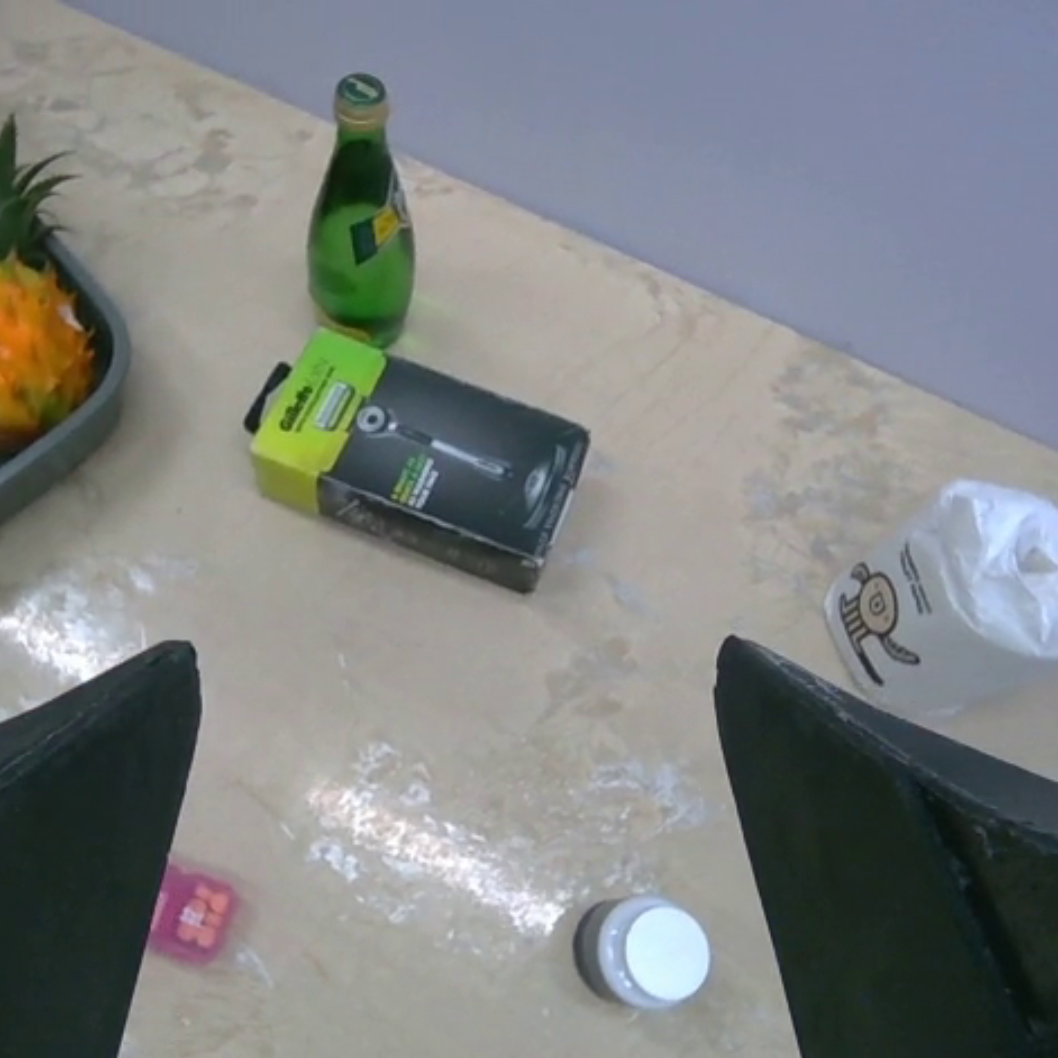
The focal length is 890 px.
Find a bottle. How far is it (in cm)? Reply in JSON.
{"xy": [360, 234], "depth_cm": 50.5}
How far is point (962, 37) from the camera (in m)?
0.455
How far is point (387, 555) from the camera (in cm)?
54.7
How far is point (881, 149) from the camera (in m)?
0.522
